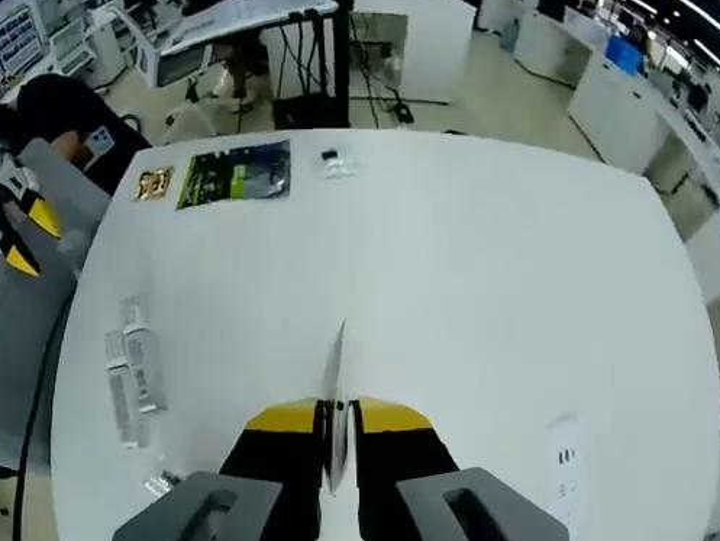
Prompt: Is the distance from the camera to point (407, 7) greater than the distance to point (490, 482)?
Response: Yes.

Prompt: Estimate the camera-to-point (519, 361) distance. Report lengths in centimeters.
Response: 28.9

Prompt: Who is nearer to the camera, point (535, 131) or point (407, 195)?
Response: point (407, 195)

